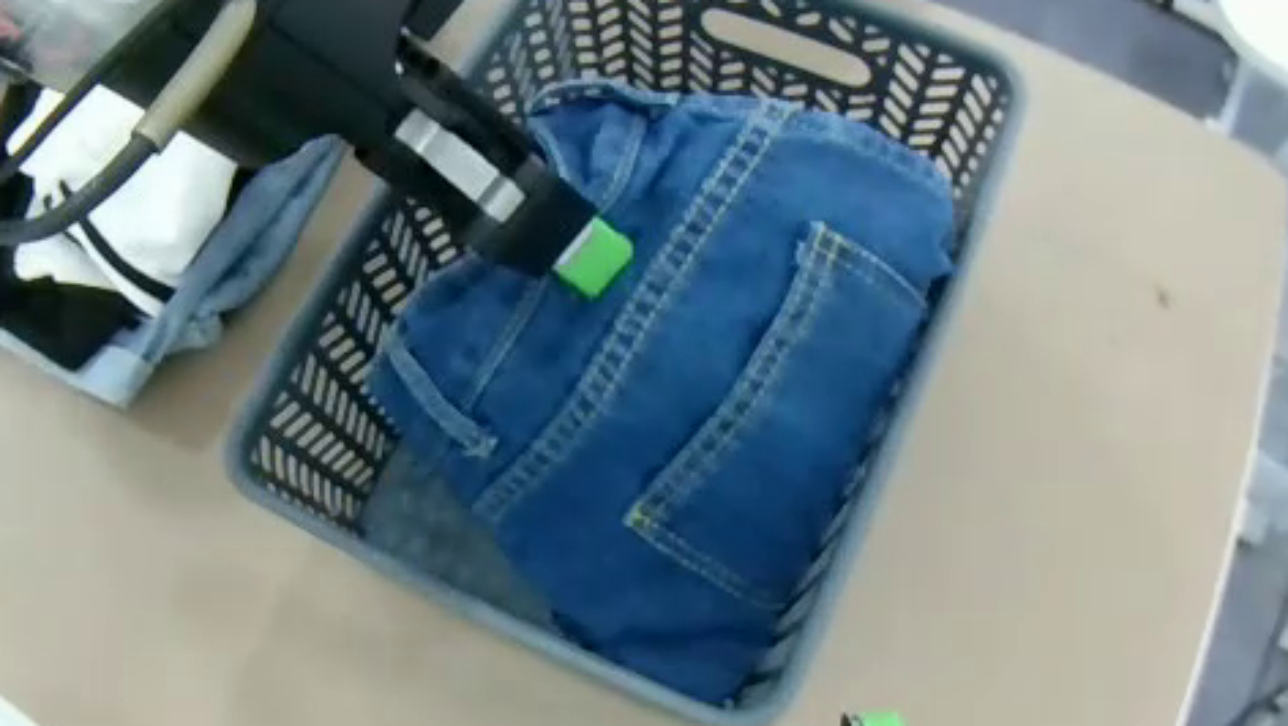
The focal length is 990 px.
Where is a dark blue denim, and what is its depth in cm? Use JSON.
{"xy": [653, 440], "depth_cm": 36.1}
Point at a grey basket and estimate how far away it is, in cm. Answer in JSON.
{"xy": [623, 6], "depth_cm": 44.6}
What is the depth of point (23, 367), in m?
0.509
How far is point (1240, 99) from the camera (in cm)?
133.7
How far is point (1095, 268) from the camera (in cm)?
47.6
